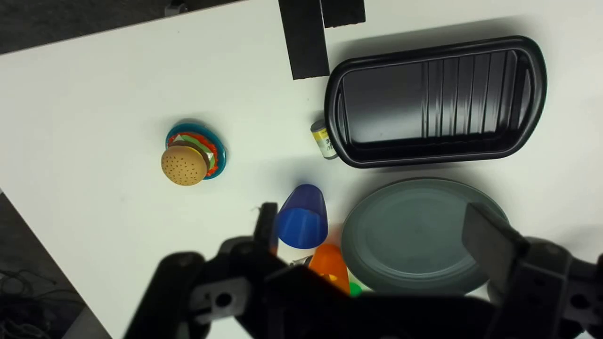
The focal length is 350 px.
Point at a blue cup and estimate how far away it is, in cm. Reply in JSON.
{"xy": [302, 224], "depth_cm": 54.5}
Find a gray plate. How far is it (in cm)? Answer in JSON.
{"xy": [407, 257], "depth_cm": 59.3}
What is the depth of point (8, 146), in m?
0.605
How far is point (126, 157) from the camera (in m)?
0.578
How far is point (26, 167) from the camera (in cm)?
62.4
